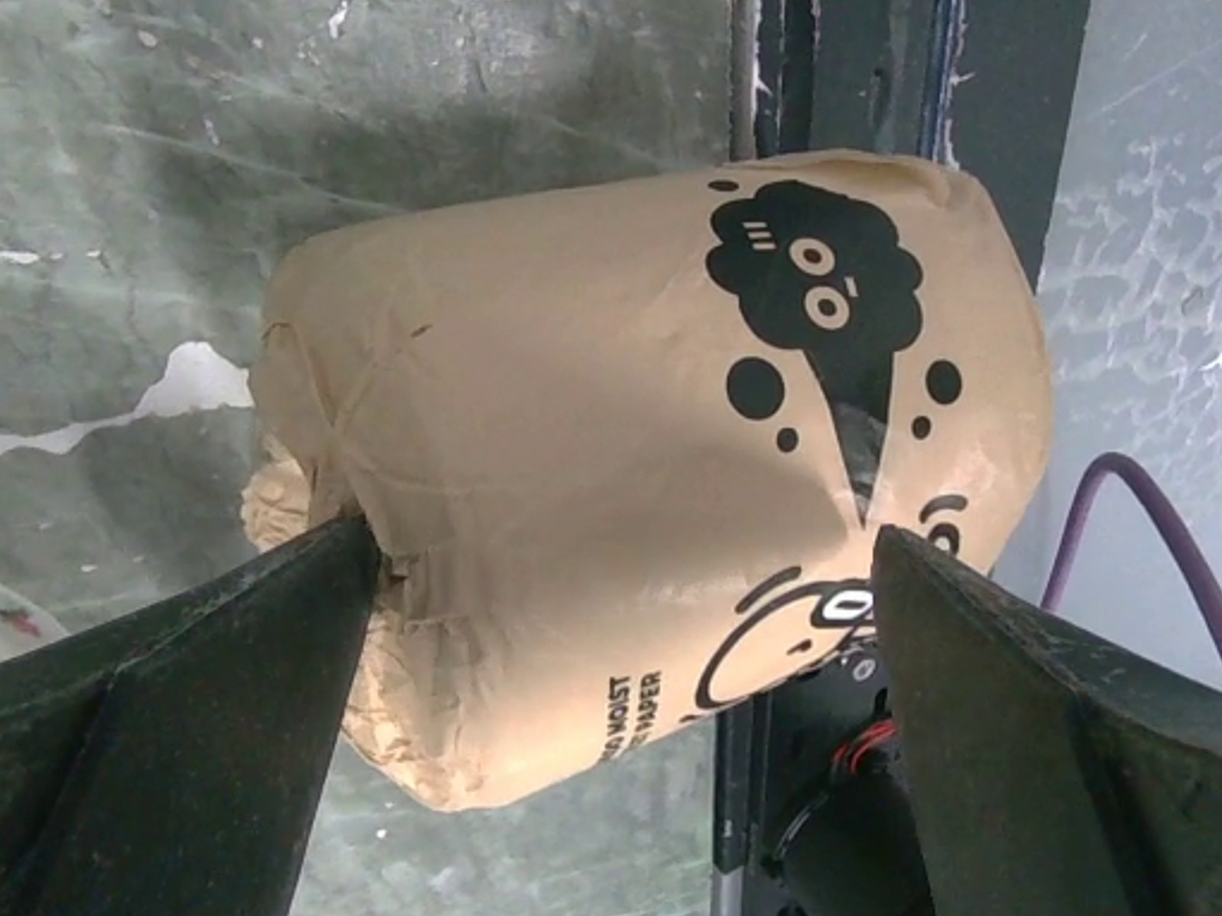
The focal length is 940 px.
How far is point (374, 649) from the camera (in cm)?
13.6
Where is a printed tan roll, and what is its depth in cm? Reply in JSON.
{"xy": [622, 417], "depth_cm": 13.4}
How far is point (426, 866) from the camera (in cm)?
29.1
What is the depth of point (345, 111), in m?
0.182
